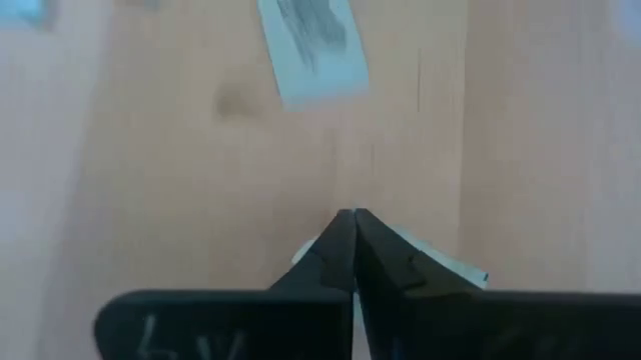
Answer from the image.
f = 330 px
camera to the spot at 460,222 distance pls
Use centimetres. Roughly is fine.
12
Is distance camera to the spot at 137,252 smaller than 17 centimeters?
Yes.
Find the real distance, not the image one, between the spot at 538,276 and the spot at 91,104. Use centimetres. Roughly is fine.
18
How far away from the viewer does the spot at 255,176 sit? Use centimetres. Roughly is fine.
12
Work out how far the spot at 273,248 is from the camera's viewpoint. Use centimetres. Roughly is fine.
12
